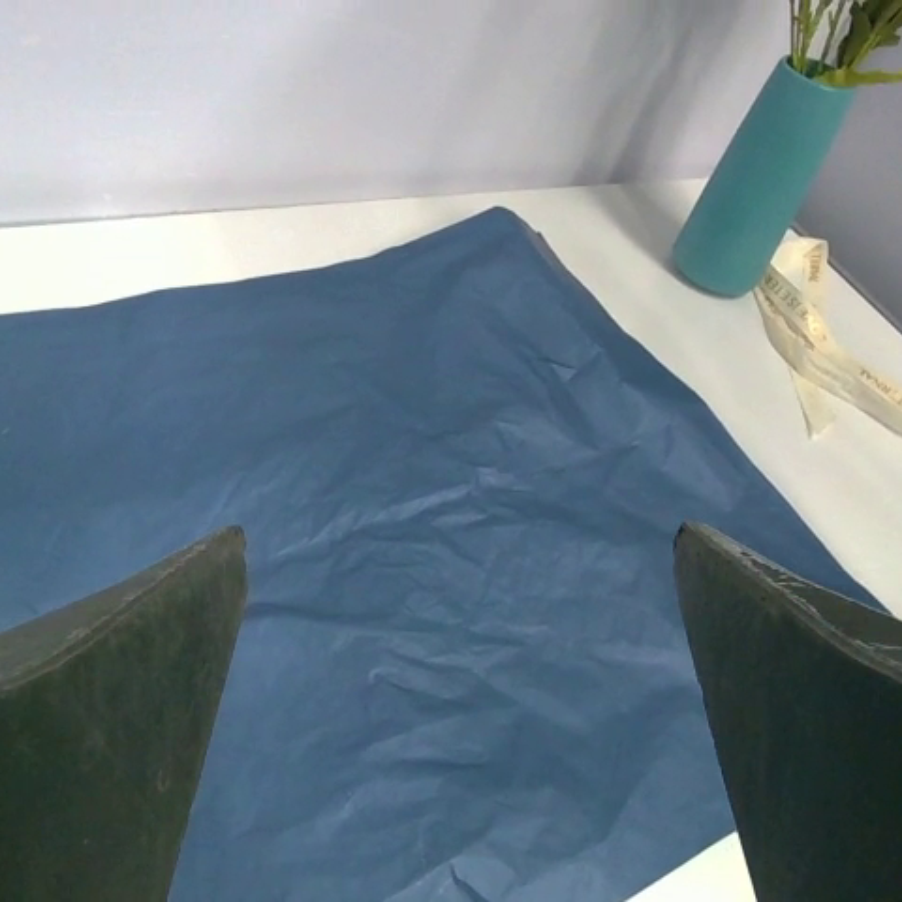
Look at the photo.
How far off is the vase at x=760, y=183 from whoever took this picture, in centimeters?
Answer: 68.3 cm
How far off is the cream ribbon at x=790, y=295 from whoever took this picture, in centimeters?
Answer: 76.8 cm
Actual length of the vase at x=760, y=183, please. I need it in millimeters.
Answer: 209 mm
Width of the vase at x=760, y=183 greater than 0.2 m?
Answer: no
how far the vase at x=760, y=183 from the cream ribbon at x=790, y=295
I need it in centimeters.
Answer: 13.8 cm
